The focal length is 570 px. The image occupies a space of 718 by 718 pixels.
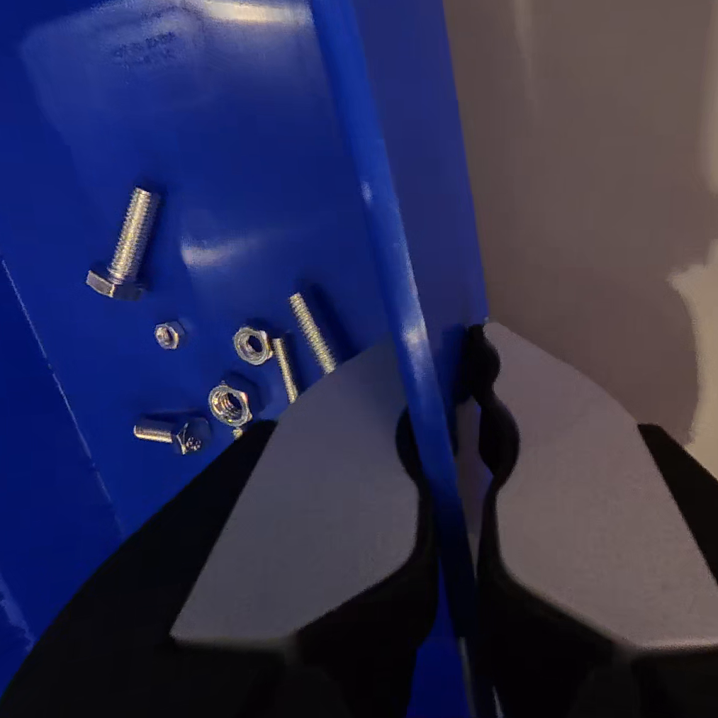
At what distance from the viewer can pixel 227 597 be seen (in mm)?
70

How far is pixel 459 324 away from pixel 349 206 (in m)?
0.083

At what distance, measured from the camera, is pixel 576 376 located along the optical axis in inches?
3.95

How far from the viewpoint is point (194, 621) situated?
0.068m

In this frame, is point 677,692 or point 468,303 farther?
point 468,303

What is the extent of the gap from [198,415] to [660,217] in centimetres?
17.9

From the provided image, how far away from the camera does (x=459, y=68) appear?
0.172m

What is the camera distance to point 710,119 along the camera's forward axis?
0.470 ft

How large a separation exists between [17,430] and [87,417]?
0.075ft

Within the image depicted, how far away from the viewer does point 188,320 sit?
0.721 feet

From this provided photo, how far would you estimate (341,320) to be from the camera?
193 millimetres

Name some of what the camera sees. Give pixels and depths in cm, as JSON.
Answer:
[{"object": "thick short bolt", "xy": [126, 247], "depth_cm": 20.7}]

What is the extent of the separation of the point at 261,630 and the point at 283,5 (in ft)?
0.541

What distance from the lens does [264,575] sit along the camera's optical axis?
7.2 cm

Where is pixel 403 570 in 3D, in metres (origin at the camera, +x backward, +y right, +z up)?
(-0.069, 0.006, -0.026)

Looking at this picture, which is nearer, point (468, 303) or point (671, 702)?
point (671, 702)

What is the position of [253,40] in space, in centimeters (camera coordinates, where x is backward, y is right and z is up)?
(-17.5, -2.7, 9.2)
